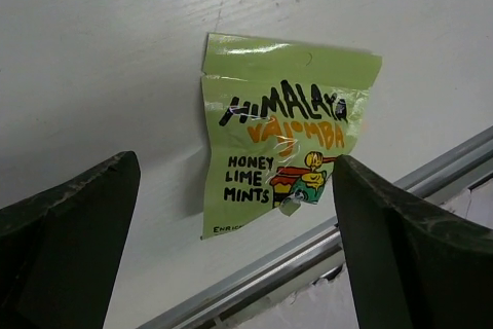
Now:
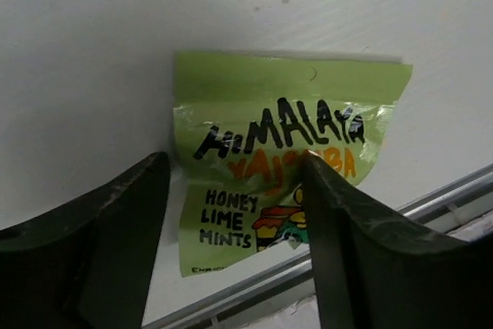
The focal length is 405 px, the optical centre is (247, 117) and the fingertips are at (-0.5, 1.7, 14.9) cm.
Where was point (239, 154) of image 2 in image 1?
[256, 120]
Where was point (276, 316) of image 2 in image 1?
[277, 306]
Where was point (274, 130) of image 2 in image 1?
[281, 104]
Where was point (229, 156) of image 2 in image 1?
[248, 122]
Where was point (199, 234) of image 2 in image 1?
[224, 193]
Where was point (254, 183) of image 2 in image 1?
[269, 145]
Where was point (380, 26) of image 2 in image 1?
[358, 24]
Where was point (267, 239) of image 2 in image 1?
[282, 194]
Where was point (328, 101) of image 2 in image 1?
[319, 85]
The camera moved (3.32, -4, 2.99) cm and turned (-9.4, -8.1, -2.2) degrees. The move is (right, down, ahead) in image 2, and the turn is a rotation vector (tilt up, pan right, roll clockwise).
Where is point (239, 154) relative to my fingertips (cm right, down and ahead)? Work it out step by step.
In image 1: (256, 120)
Lens distortion: small
Without the rotation = (256, 120) rotated by (9.4, 8.1, 2.2) degrees = (316, 54)
Shift in y = 54 - 154 = -100 px
Pixels from centre = 54 - 117 = -63 px
Depth = (focal length * move down - pixels from centre * move ahead) / shift = (405 * (-4) - (-63) * 2.99) / (-100) = (-1620 - (-188.37)) / (-100) = -1431.63 / (-100) = 14.3 cm
Right of the camera = (x - centre x) * depth / focal length = (239 - 247) * 14.3 / 405 = -0.3 cm
Down from the camera = (y - centre y) * depth / focal length = (154 - 117) * 14.3 / 405 = 1.3 cm
From the fingertips = (right, down, depth) - fingertips = (-0.3, 1.3, 14.3) - (-0.5, 1.7, 14.9) = (0.2, -0.4, -0.6) cm
Between the fingers? yes
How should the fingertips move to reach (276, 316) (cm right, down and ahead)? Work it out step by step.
In image 1: (277, 306)
Lens distortion: small
Without the rotation = (277, 306) rotated by (9.4, 8.1, 2.2) degrees = (326, 235)
Shift in y = 235 - 316 = -81 px
Pixels from centre = 235 - 117 = 118 px
Depth = (focal length * move down - pixels from centre * move ahead) / shift = (405 * (-4) - 118 * 2.99) / (-81) = (-1620 - 352.82) / (-81) = -1972.82 / (-81) = 24.4 cm
Right of the camera = (x - centre x) * depth / focal length = (276 - 247) * 24.4 / 405 = 1.7 cm
Down from the camera = (y - centre y) * depth / focal length = (316 - 117) * 24.4 / 405 = 12.0 cm
From the fingertips = (right, down, depth) - fingertips = (1.7, 12.0, 24.4) - (-0.5, 1.7, 14.9) = (2.2, 10.3, 9.5) cm
Between the fingers? no
